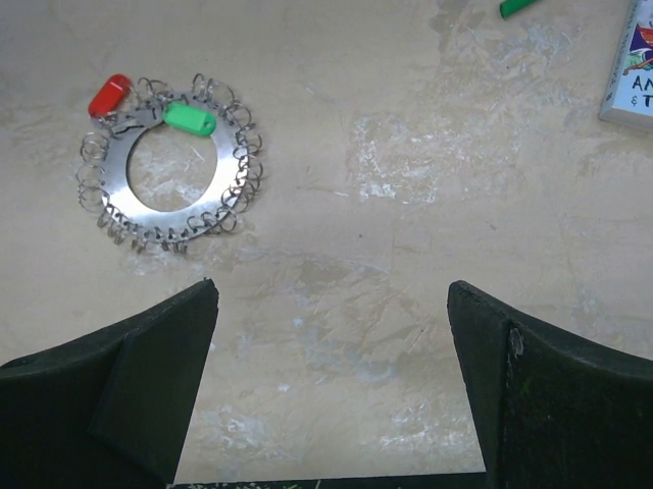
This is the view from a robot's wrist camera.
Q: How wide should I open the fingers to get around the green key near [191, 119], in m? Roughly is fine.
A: 0.02m.
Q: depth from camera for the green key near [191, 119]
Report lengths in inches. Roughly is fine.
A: 14in.
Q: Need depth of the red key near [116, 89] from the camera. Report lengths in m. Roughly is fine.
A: 0.37m.
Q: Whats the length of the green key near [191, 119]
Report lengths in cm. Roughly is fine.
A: 5cm.
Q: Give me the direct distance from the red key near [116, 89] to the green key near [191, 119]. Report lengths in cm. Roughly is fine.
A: 8cm.
